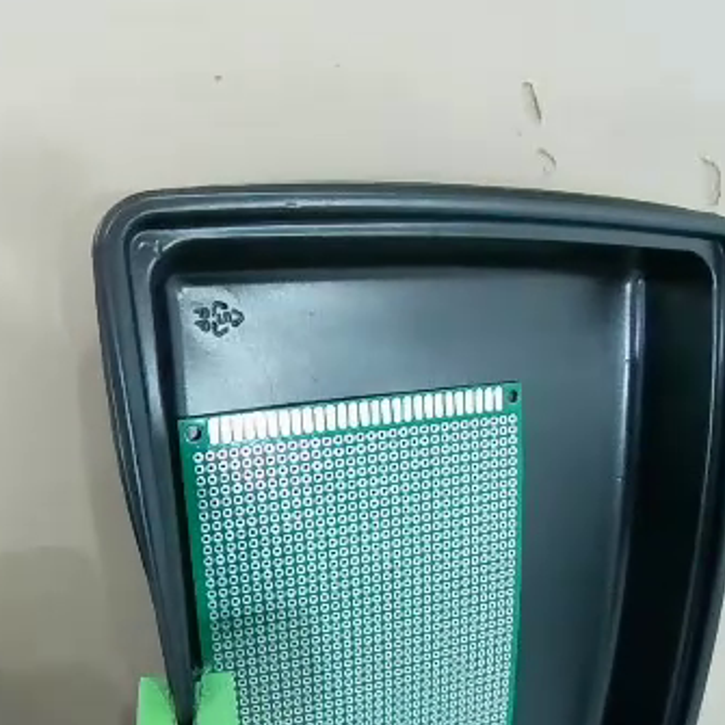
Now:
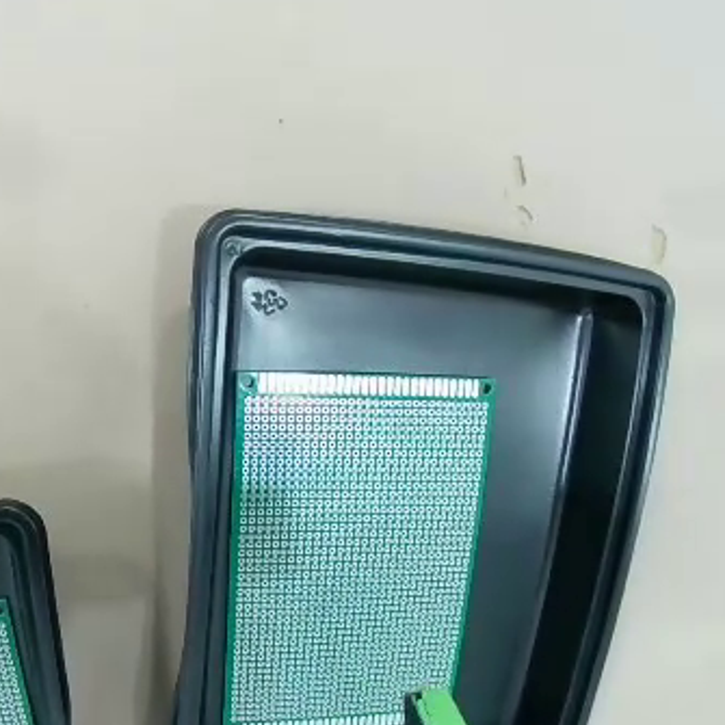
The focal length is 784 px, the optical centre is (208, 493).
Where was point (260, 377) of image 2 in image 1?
[210, 424]
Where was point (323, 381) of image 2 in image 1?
[296, 418]
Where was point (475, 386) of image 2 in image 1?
[497, 395]
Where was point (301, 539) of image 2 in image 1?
[297, 621]
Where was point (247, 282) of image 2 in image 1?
[185, 294]
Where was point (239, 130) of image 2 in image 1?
[139, 95]
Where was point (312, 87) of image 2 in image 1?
[232, 24]
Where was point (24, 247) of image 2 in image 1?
out of view
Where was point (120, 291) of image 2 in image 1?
[9, 334]
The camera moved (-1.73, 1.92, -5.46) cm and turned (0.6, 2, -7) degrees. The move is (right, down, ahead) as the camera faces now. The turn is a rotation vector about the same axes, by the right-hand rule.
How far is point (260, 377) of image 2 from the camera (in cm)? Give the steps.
In image 1: (210, 424)
Lens distortion: small
Without the rotation = (210, 424) rotated by (-0.6, -2, 7) degrees = (191, 431)
Parallax in x = 191 - 260 = -69 px
Pixels from centre = 191 - 208 = -17 px
Depth = (focal length * move right - pixels from centre * move ahead) / parallax = (784 * (-1.73) - (-17) * (-5.46)) / (-69) = (-1356.32 - 92.82) / (-69) = -1449.14 / (-69) = 21.0 cm
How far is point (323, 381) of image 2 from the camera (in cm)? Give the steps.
In image 1: (296, 418)
Lens distortion: small
Without the rotation = (296, 418) rotated by (-0.6, -2, 7) degrees = (276, 436)
Parallax in y = 436 - 381 = 55 px
Pixels from centre = 436 - 493 = -57 px
Depth = (focal length * move down - pixels from centre * move ahead) / parallax = (784 * 1.92 - (-57) * (-5.46)) / 55 = (1505.28 - 311.22) / 55 = 1194.06 / 55 = 21.7 cm
